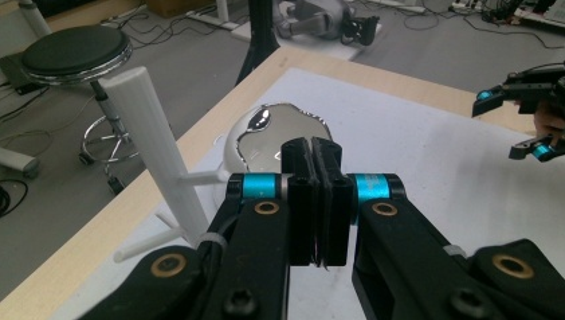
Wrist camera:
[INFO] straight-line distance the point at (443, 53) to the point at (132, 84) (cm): 219.6
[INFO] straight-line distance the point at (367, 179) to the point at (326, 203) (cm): 1.6
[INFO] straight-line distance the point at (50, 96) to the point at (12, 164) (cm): 60.4
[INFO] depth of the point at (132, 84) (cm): 12.9
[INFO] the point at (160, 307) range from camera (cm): 4.9
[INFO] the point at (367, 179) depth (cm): 9.1
